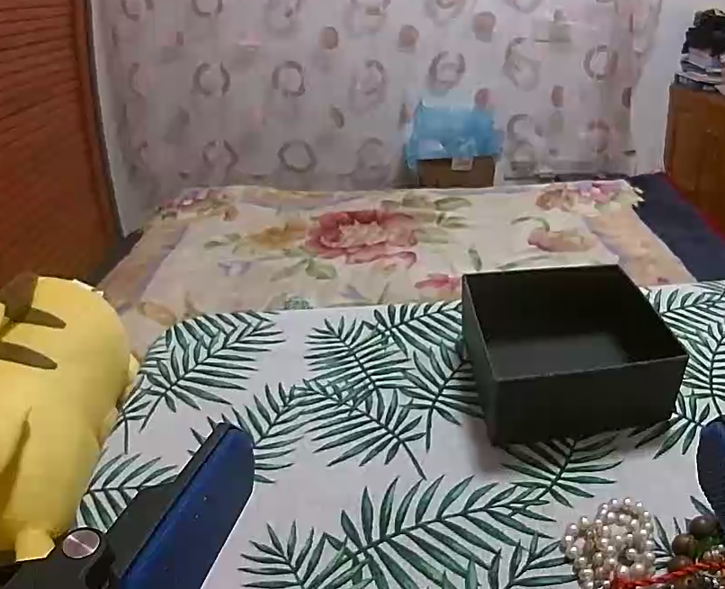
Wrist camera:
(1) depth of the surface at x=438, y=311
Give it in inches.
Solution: The camera's distance to the surface at x=438, y=311 comes out to 18.3 inches.
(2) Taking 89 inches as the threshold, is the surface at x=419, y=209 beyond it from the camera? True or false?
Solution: False.
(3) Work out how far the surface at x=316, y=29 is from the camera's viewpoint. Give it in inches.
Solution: The surface at x=316, y=29 appears at a camera distance of 77.3 inches.
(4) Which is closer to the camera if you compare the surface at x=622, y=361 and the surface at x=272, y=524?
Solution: For the surface at x=622, y=361 versus the surface at x=272, y=524, closer to the camera is the surface at x=272, y=524.
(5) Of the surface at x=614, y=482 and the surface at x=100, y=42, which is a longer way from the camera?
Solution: Of the surface at x=614, y=482 and the surface at x=100, y=42, the camera is farther from the surface at x=100, y=42.
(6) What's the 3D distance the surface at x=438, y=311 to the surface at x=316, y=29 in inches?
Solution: The distance from the surface at x=438, y=311 to the surface at x=316, y=29 is 72.3 inches.
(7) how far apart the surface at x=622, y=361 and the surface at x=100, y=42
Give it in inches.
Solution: The 3D distance between the surface at x=622, y=361 and the surface at x=100, y=42 comes to 91.0 inches.
